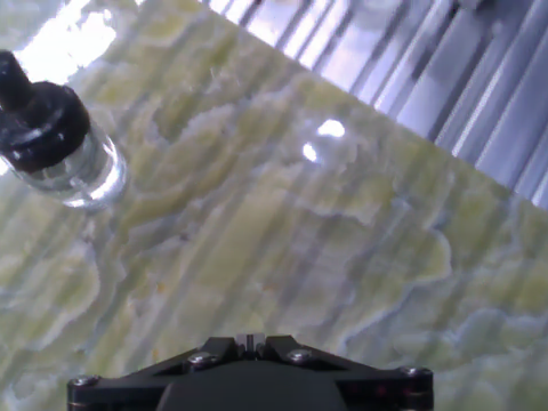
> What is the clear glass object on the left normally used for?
holding liquid
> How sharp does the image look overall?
soft and somewhat blurry
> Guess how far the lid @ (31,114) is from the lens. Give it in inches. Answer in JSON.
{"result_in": 11.8}
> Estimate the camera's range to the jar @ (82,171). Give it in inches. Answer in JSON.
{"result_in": 13.4}
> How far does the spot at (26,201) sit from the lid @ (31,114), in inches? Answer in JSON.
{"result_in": 7.0}
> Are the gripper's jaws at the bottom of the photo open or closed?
closed or nearly closed
